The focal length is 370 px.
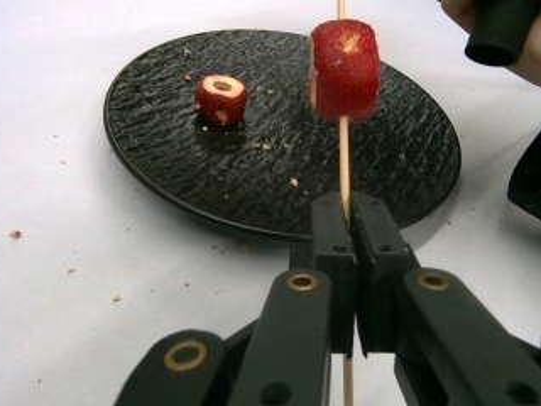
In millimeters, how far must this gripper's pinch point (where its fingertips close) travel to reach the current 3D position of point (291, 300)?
50

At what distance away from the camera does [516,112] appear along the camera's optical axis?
0.983ft

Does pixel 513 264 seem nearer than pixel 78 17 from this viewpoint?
Yes

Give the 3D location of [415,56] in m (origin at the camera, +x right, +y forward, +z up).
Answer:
(0.144, 0.353, 0.146)

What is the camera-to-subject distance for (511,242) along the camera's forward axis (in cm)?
19.3

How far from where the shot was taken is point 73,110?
0.232 m

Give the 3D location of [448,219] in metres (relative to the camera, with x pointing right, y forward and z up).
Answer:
(0.102, 0.201, -0.009)

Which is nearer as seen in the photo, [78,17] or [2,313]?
[2,313]

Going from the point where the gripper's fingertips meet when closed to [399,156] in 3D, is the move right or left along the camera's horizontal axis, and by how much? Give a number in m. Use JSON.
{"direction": "right", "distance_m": 0.057}

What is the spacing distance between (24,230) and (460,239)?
0.212m

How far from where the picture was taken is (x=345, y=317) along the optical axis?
3.03 inches

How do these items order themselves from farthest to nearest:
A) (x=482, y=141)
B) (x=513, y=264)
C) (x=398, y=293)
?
1. (x=482, y=141)
2. (x=513, y=264)
3. (x=398, y=293)

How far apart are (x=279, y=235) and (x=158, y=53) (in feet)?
0.540

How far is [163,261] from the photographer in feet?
0.543

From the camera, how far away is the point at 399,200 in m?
0.181

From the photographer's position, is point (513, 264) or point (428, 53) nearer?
point (513, 264)

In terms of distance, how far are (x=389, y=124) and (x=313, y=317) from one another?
0.205m

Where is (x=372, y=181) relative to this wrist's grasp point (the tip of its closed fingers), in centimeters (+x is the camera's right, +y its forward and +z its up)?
(3.5, 8.5, 1.9)

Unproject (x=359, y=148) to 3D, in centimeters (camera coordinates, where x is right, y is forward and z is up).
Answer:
(5.5, 22.1, 3.4)

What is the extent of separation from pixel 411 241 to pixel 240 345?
144mm

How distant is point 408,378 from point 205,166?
14.5cm

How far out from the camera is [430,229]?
0.636 feet

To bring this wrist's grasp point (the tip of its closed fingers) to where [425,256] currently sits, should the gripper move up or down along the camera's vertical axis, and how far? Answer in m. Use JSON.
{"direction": "down", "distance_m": 0.020}

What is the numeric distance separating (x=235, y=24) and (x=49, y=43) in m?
0.152

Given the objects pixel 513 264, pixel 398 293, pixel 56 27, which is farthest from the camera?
pixel 56 27

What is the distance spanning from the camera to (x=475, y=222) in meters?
0.202

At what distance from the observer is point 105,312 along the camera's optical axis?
0.148 metres
